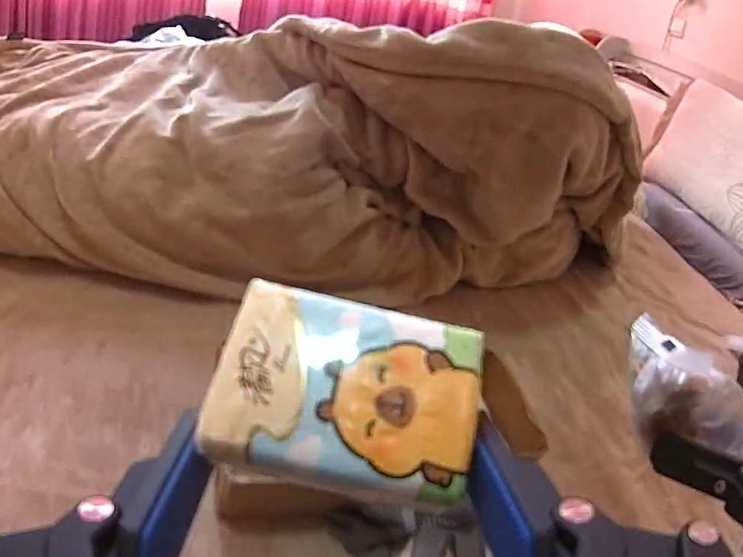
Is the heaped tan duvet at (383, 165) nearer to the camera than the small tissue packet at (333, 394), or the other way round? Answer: The small tissue packet.
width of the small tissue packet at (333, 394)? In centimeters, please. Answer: About 6.1 centimeters.
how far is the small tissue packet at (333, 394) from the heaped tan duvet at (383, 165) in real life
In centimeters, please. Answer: About 46.5 centimeters.
